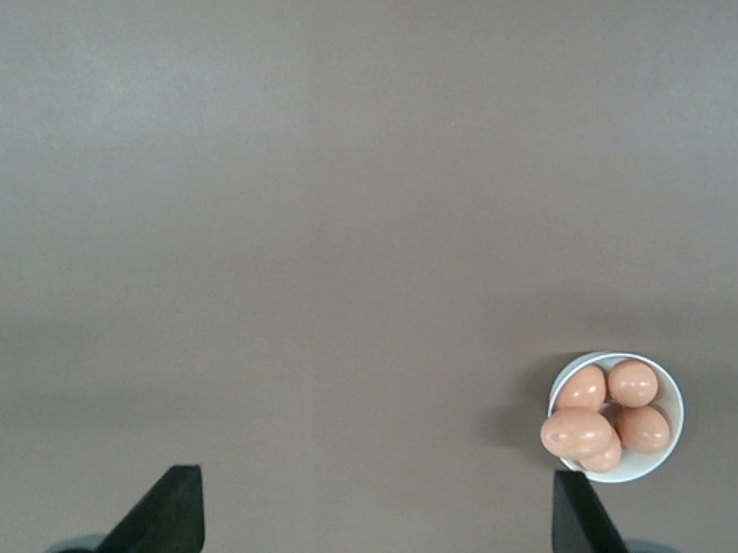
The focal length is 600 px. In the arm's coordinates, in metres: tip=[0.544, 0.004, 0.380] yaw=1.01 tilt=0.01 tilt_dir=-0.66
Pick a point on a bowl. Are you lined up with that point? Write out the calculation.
Bowl: at (638, 473)
Going straight down, the gripper lands at: (406, 279)
Gap right in the image ≈ 0.204 m
Gap up in the image ≈ -0.172 m
Image right, in the arm's axes = (cos(yaw), sin(yaw)) = (cos(1.01), sin(1.01)) = (0.532, 0.847)
Image up, in the arm's axes = (-sin(yaw), cos(yaw)) = (-0.847, 0.532)
Move = gap right × image right + gap up × image up = 0.204 × (0.532, 0.847) + (-0.172) × (-0.847, 0.532) = (0.254, 0.081) m
New position = tip + move = (0.544, 0.004) + (0.254, 0.081) = (0.798, 0.085) m
Length of the move = √(0.254² + 0.081²) = 0.267 m
Lined up (within 0.02 m)? 0.267 ≥ 0.02, so no
